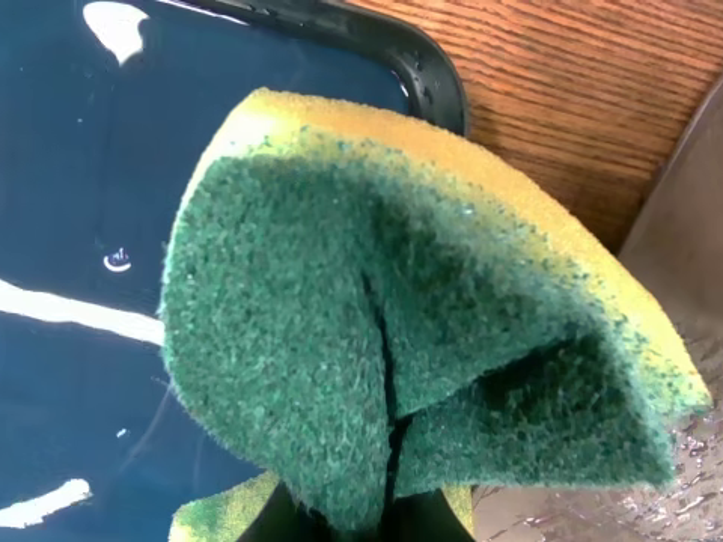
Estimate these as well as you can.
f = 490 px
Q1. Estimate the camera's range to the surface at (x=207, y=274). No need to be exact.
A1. Estimated at 6 centimeters.

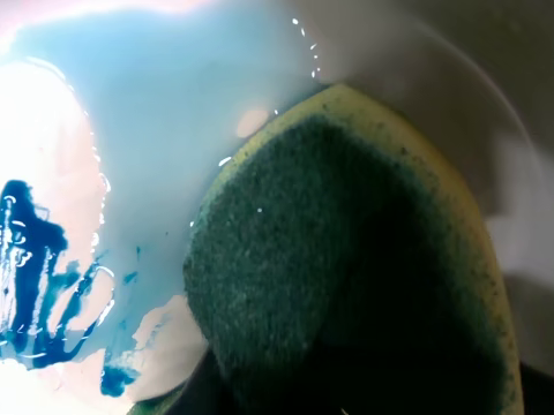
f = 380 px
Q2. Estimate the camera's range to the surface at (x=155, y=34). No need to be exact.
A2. Estimated at 6 centimeters.

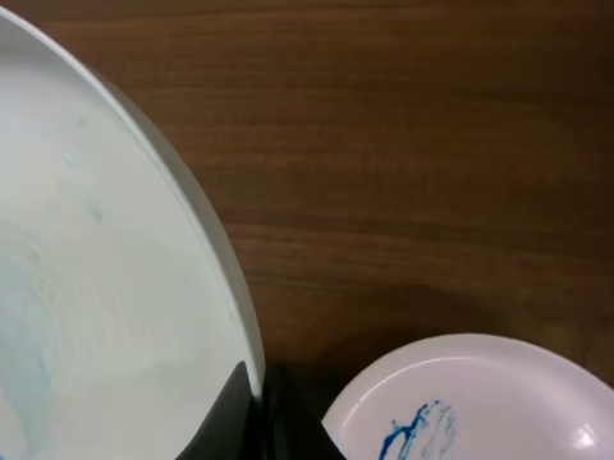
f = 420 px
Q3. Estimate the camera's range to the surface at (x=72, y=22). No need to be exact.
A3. Estimated at 42 centimeters.

